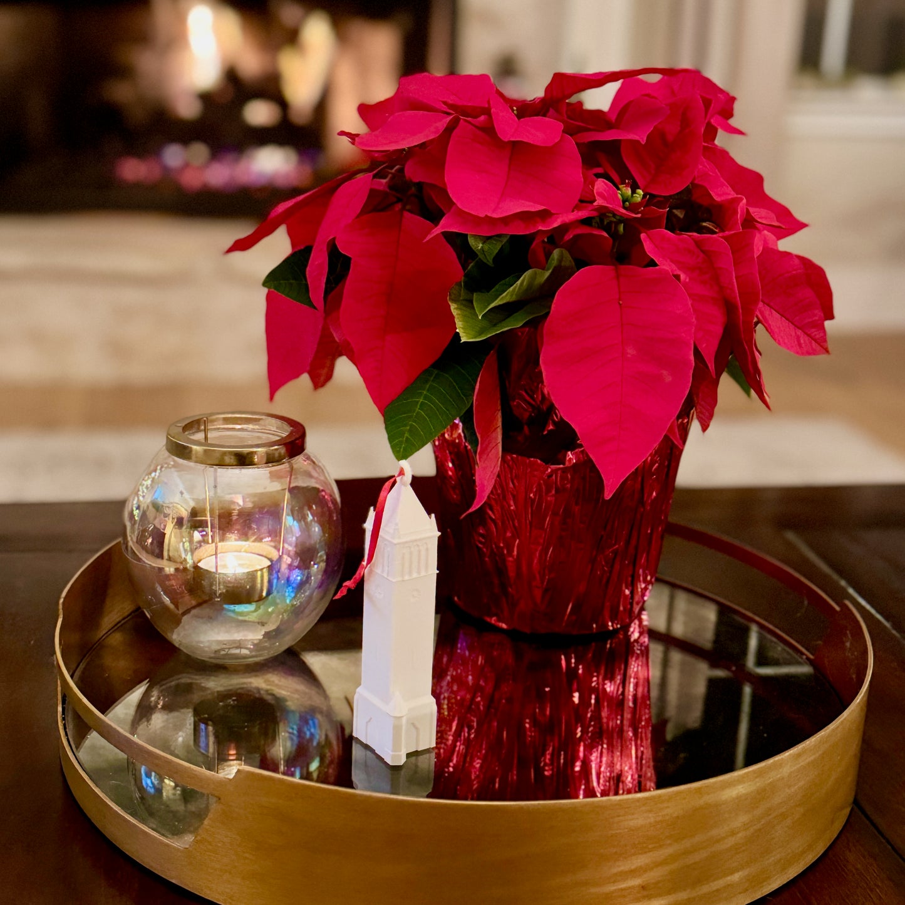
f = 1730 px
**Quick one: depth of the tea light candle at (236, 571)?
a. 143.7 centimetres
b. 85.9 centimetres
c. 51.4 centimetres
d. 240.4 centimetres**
b

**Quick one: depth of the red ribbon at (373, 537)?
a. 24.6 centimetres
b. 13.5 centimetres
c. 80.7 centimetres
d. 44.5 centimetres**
c

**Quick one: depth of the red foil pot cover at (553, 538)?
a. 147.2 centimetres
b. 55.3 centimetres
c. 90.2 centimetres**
c

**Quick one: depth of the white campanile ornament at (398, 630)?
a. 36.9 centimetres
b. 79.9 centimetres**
b

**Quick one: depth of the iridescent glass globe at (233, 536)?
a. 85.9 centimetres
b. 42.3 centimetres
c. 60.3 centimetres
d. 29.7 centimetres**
a

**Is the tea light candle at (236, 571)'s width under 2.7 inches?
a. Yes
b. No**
a

